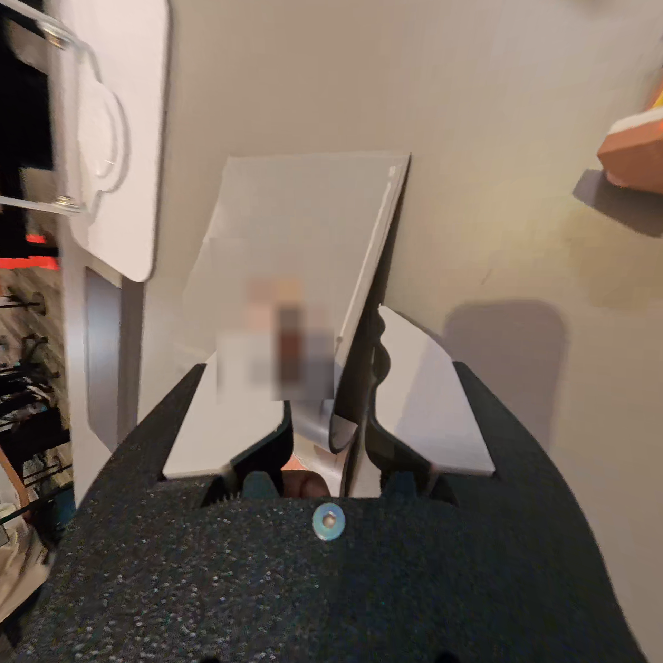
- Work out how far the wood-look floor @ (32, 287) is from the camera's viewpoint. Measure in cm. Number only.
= 286.8
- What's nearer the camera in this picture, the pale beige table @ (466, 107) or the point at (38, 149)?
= pale beige table @ (466, 107)
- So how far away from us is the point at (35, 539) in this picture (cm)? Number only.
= 153.7
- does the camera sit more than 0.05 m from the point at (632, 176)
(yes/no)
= Yes.
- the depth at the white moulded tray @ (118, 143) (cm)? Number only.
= 23.9
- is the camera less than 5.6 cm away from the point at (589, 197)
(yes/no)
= No.
